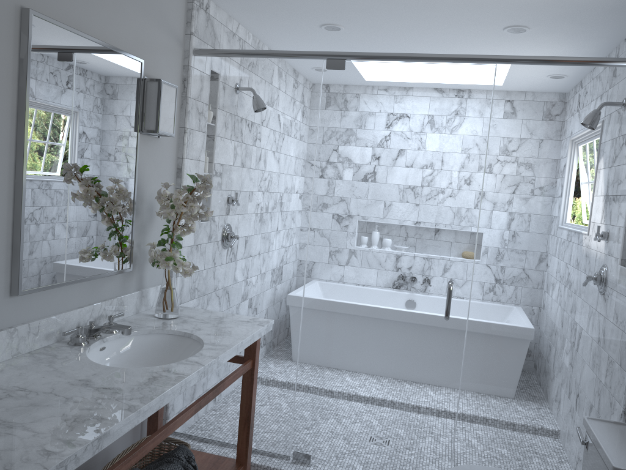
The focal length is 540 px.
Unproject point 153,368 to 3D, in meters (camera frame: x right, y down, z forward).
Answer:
(-0.57, 0.47, 1.93)

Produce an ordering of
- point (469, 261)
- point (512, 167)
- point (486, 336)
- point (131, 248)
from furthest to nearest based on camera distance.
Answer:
point (512, 167), point (469, 261), point (486, 336), point (131, 248)

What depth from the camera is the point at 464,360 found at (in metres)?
5.53

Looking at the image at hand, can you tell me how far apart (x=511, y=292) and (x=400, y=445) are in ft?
8.74

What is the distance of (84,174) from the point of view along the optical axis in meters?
2.16

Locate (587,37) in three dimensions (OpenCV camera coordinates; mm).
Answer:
(1564, -1128, 3093)

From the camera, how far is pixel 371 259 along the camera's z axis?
6700 millimetres

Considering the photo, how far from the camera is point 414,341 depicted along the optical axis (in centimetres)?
559

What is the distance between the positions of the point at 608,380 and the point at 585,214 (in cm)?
243

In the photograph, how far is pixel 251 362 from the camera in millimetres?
2635

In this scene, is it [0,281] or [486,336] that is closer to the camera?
[0,281]

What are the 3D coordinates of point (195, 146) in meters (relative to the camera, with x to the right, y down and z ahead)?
(-1.33, -1.00, 6.15)

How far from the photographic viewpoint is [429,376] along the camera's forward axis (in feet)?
18.1

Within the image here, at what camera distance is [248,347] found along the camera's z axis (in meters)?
2.65

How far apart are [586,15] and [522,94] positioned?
4.87m

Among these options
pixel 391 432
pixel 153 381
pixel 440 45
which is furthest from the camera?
pixel 391 432

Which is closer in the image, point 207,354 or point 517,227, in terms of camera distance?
point 207,354

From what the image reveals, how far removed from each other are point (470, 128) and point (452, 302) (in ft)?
7.93

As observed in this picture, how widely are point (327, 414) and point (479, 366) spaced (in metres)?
1.67

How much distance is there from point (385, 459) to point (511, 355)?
6.33 ft

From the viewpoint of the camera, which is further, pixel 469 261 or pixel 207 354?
pixel 469 261

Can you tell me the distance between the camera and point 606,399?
456 centimetres

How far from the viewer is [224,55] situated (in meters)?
2.85
